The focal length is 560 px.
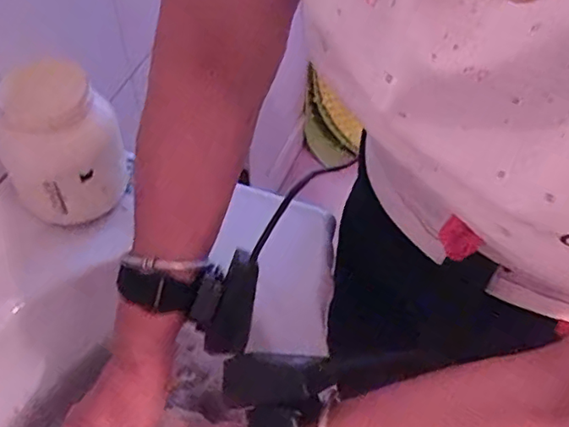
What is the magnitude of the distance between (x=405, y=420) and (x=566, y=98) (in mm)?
191

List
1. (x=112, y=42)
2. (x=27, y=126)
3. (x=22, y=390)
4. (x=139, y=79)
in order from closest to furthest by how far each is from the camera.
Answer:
(x=27, y=126), (x=22, y=390), (x=112, y=42), (x=139, y=79)

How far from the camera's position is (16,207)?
0.530 metres

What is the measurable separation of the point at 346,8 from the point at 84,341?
0.428 m

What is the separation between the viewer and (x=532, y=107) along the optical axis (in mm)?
187

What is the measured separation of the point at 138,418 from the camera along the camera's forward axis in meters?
0.366

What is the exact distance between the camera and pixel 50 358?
50.6 cm

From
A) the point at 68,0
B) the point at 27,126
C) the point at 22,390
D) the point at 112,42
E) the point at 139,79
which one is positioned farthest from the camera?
the point at 139,79

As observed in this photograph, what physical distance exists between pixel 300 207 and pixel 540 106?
0.360 meters

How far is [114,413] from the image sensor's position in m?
0.362

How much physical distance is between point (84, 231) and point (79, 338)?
0.104 m

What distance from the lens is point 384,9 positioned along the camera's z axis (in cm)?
21.4

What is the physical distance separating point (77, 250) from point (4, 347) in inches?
4.15

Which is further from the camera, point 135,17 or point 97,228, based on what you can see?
point 135,17

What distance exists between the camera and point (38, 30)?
56.4 centimetres

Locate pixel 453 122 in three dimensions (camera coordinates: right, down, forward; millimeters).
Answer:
(61, -33, 207)

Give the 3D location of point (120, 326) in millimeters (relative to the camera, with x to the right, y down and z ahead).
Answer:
(-114, 79, 379)

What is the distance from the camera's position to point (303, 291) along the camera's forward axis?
49.5cm

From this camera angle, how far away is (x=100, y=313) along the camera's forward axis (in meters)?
0.537

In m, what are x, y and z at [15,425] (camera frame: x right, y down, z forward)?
(-0.242, 0.191, 0.485)

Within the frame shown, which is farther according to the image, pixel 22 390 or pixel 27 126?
pixel 22 390

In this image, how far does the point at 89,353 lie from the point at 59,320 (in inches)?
1.96

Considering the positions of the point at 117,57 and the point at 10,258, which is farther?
the point at 117,57
